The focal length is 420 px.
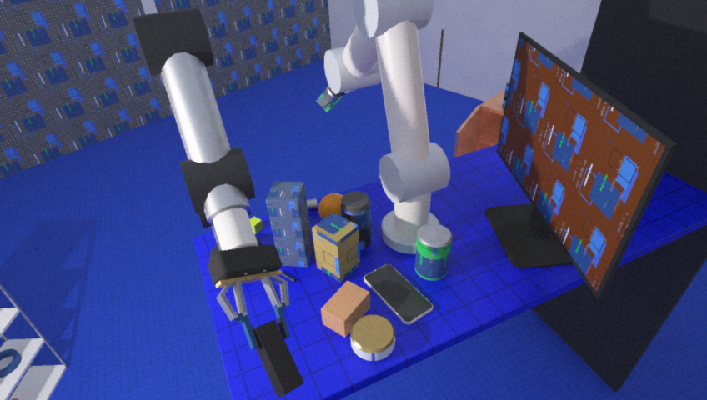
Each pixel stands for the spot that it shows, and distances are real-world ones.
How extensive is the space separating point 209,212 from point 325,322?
1.096 ft

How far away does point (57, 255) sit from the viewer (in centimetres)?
240.4

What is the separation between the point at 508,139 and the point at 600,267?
45.4 centimetres

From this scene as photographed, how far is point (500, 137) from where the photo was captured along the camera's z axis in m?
1.164

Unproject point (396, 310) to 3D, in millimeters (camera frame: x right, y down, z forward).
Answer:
(88, 228, 868)

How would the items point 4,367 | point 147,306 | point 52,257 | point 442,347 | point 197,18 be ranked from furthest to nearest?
point 52,257 → point 147,306 → point 4,367 → point 442,347 → point 197,18

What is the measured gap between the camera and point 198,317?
202.0 centimetres

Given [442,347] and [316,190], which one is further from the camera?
[316,190]

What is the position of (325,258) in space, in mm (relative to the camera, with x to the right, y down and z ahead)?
(-62, 130, 934)

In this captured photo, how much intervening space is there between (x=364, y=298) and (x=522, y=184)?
20.06 inches

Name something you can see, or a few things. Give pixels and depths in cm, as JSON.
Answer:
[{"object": "phone", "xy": [398, 294], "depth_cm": 90.0}, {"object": "can", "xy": [373, 337], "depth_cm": 78.8}, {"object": "box", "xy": [290, 222], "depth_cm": 90.5}]

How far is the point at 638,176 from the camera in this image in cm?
65.1

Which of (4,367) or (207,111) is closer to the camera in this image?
(207,111)

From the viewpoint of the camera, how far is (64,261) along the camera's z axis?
7.757 feet

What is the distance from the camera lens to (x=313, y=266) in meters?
0.987

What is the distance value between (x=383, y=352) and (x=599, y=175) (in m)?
0.501

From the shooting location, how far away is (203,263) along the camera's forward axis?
1008 millimetres

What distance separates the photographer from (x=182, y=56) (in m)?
0.670
